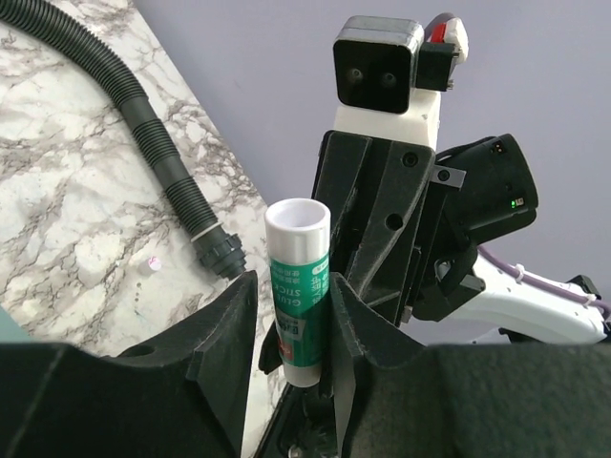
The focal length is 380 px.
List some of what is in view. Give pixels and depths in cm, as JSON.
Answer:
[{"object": "black ribbed hose", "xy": [144, 125], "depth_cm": 54.5}, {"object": "green-and-white glue stick", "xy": [298, 287], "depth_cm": 12.1}]

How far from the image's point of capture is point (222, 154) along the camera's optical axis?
741 millimetres

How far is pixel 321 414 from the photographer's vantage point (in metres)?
0.600

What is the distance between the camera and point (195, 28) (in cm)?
72.2

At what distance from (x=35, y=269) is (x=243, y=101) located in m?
0.507

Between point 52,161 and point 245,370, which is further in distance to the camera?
point 52,161

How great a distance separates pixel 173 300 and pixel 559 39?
2.251ft

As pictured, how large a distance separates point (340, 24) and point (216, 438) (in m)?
0.703

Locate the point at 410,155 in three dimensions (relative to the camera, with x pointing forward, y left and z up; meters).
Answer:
(0.184, -0.050, 0.039)

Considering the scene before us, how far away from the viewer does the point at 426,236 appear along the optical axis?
0.696 ft

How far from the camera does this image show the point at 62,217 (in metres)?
0.422

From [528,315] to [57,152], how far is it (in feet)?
1.832

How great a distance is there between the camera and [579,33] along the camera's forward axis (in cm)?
55.3

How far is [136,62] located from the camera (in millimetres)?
639

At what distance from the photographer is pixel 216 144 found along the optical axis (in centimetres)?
73.6

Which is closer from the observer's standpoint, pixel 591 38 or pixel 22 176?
pixel 22 176

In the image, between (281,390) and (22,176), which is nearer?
(22,176)

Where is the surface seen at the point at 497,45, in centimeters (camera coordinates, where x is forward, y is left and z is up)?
(59.1, -30.2, 30.1)
